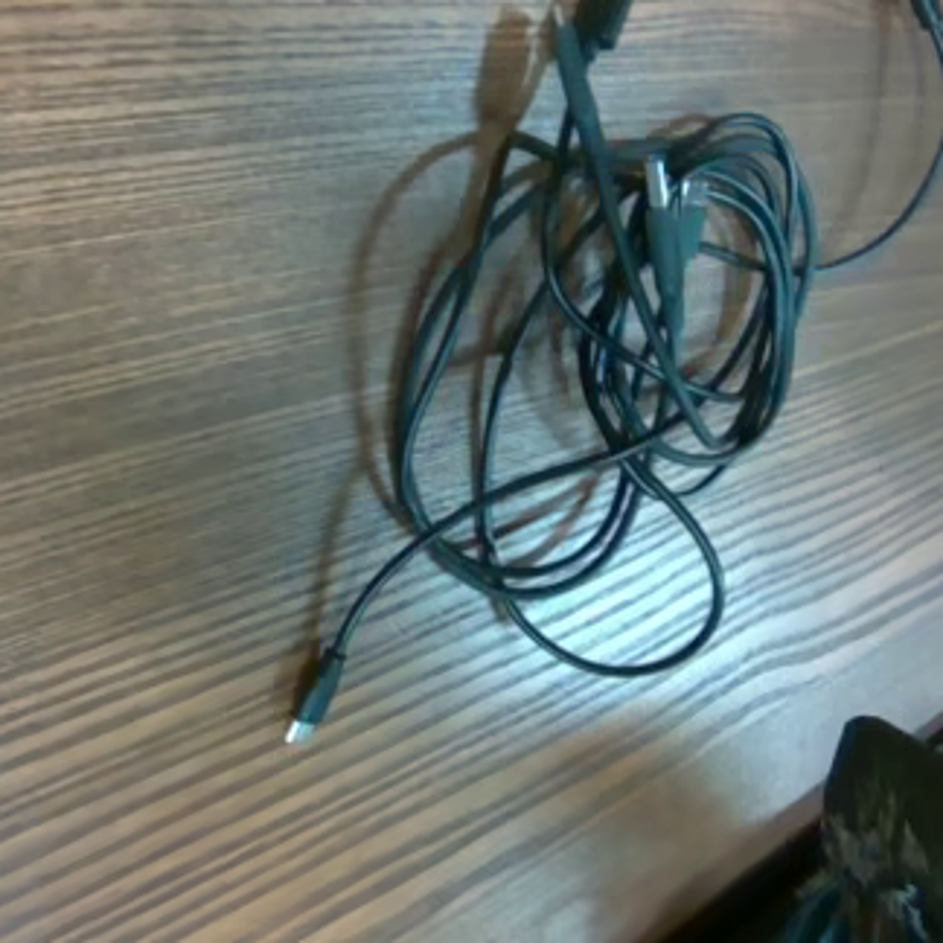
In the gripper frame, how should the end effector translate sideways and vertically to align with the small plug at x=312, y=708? 28 millimeters left, 113 millimeters down
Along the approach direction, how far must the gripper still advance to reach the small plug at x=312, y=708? approx. 127 millimeters
